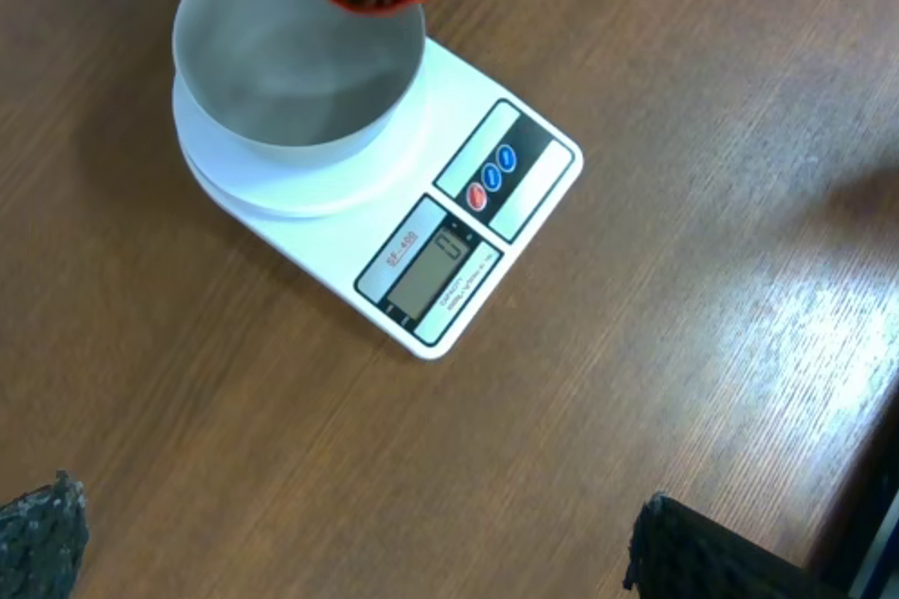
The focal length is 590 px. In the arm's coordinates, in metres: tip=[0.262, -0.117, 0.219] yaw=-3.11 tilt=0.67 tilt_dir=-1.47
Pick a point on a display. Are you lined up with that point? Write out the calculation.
Display: pixel (433, 268)
Where the gripper would land if it went straight down: (387, 467)
Error right in the picture ~ 0.024 m
Error up in the picture ~ 0.107 m
Picture right, in the arm's axes = (cos(yaw), sin(yaw)) = (cos(-3.11), sin(-3.11)) = (-1.000, -0.032)
Picture up, in the arm's axes = (-sin(yaw), cos(yaw)) = (0.032, -1.000)
Move = error right * picture right + error up * picture up = 0.024 * (-1.000, -0.032) + 0.107 * (0.032, -1.000) = (-0.021, -0.108) m
Goal = tip + move = (0.262, -0.117) + (-0.021, -0.108) = (0.241, -0.225) m
Distance to move = sqrt((-0.021)**2 + (-0.108)**2) = 0.110 m
Lined up (within 0.02 m)? 0.110 >= 0.02, so no
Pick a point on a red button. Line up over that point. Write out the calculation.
Red button: pixel (478, 196)
Where the gripper would land if it went straight down: (387, 467)
Error right in the picture ~ 0.051 m
Error up in the picture ~ 0.148 m
Picture right, in the arm's axes = (cos(yaw), sin(yaw)) = (cos(-3.11), sin(-3.11)) = (-1.000, -0.032)
Picture up, in the arm's axes = (-sin(yaw), cos(yaw)) = (0.032, -1.000)
Move = error right * picture right + error up * picture up = 0.051 * (-1.000, -0.032) + 0.148 * (0.032, -1.000) = (-0.046, -0.150) m
Goal = tip + move = (0.262, -0.117) + (-0.046, -0.150) = (0.216, -0.267) m
Distance to move = sqrt((-0.046)**2 + (-0.150)**2) = 0.157 m
Lined up to begin with (within 0.02 m)? 0.157 >= 0.02, so no
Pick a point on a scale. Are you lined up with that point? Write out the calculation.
Scale: pixel (406, 223)
Where the gripper would land if it went straight down: (387, 467)
Error right in the picture ~ 0.010 m
Error up in the picture ~ 0.132 m
Picture right, in the arm's axes = (cos(yaw), sin(yaw)) = (cos(-3.11), sin(-3.11)) = (-1.000, -0.032)
Picture up, in the arm's axes = (-sin(yaw), cos(yaw)) = (0.032, -1.000)
Move = error right * picture right + error up * picture up = 0.010 * (-1.000, -0.032) + 0.132 * (0.032, -1.000) = (-0.006, -0.132) m
Goal = tip + move = (0.262, -0.117) + (-0.006, -0.132) = (0.256, -0.249) m
Distance to move = sqrt((-0.006)**2 + (-0.132)**2) = 0.132 m
Lined up (within 0.02 m)? 0.132 >= 0.02, so no
